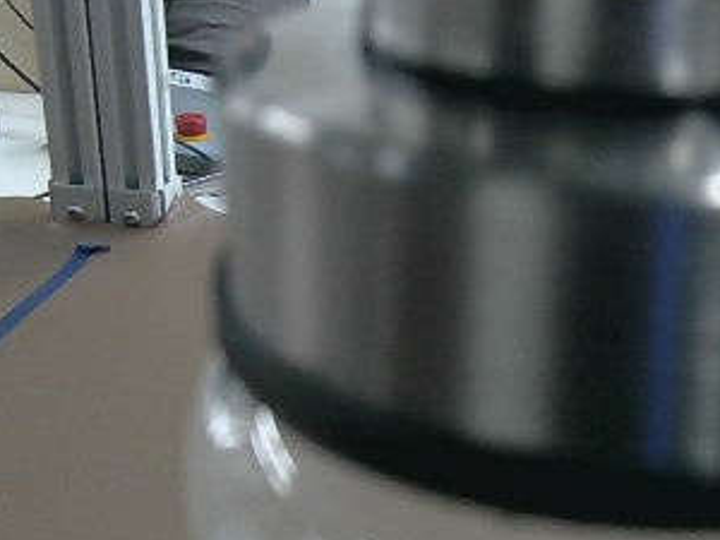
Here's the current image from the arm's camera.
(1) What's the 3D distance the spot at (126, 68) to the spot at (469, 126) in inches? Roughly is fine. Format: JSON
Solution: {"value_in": 12}
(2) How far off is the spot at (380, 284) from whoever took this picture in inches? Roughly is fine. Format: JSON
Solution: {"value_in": 13}
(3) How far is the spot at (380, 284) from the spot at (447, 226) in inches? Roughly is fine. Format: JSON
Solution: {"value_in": 1}
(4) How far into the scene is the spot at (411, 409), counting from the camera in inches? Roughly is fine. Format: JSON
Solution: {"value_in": 13}
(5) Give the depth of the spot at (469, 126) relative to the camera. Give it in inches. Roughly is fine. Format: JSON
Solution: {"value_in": 13}
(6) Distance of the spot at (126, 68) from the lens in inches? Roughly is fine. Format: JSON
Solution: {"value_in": 24}
